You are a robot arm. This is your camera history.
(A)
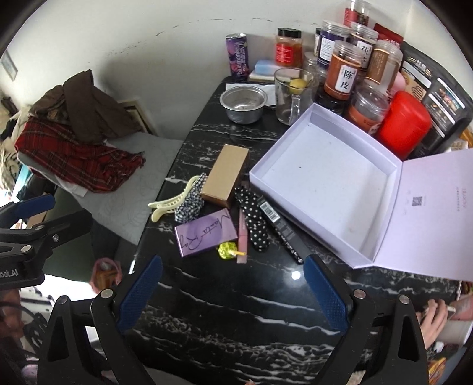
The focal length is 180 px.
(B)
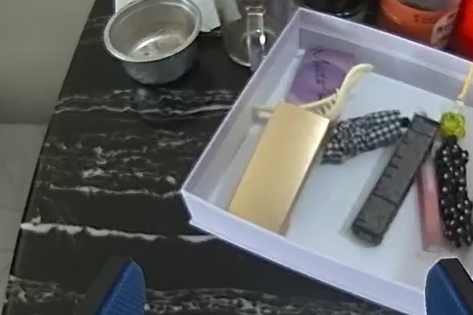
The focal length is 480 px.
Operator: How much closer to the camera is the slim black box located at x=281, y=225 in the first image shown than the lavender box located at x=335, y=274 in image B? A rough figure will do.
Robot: 8 centimeters
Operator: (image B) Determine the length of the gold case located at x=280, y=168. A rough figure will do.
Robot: 10 centimeters
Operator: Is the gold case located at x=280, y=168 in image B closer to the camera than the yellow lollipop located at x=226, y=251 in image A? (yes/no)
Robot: no
